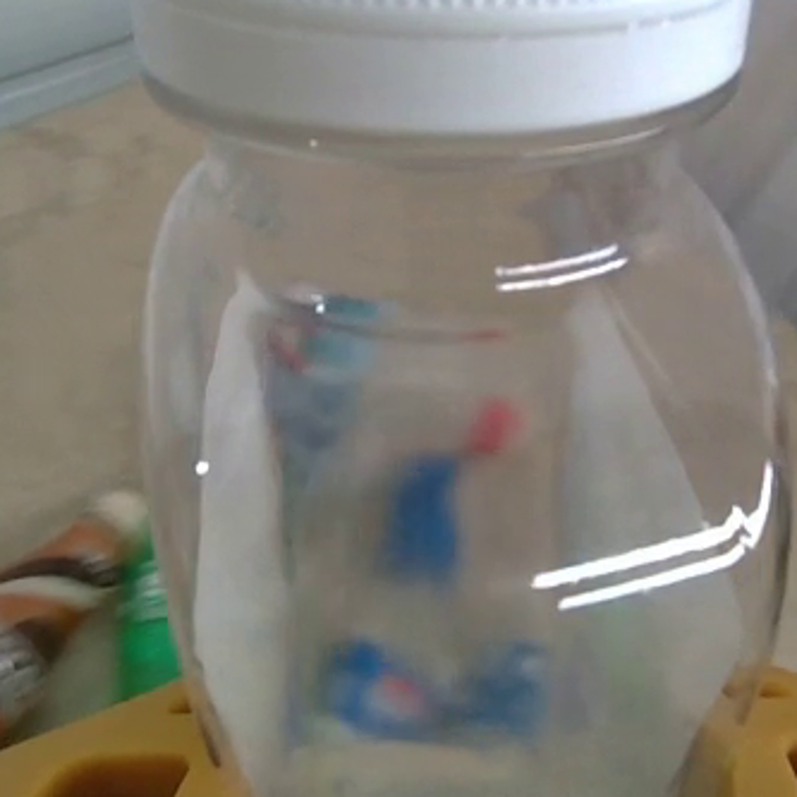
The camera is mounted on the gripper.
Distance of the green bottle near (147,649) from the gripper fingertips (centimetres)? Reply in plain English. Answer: The green bottle near (147,649) lies roughly 33 cm from the fingertips.
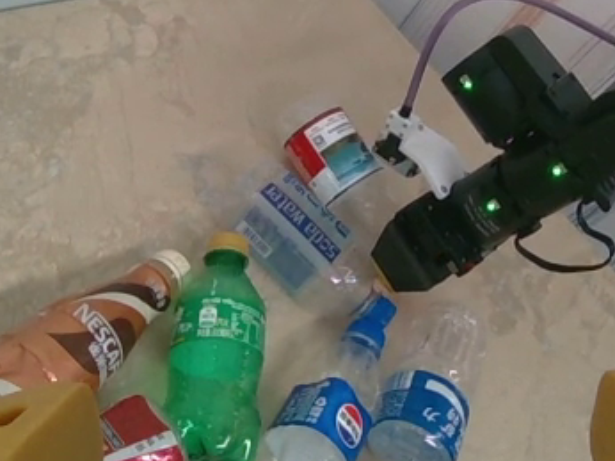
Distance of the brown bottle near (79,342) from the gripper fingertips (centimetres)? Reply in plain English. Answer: The brown bottle near (79,342) lies roughly 33 cm from the fingertips.
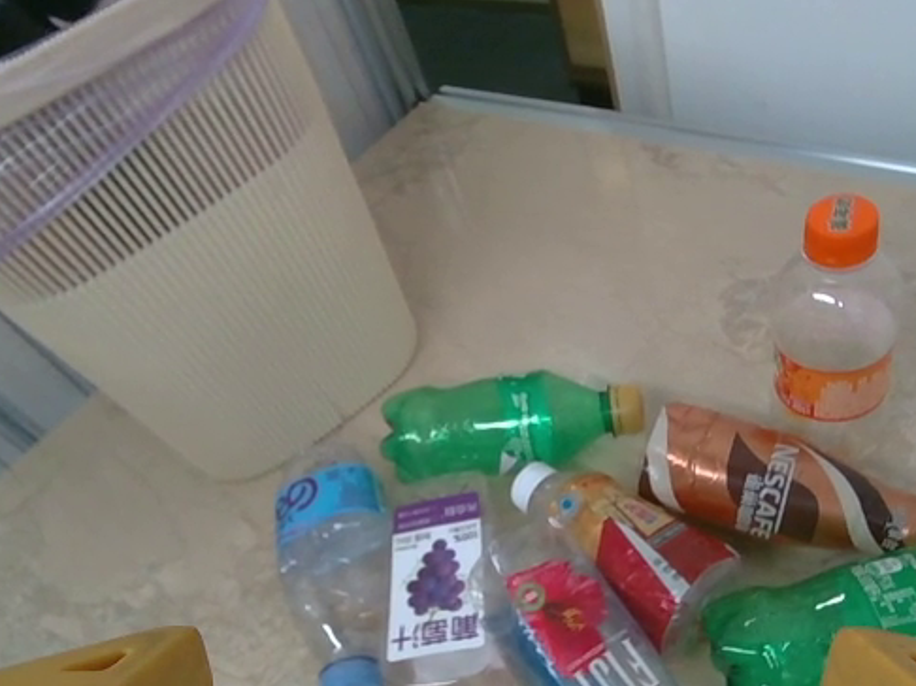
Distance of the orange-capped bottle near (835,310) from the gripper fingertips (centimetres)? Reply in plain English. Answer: The orange-capped bottle near (835,310) lies roughly 30 cm from the fingertips.
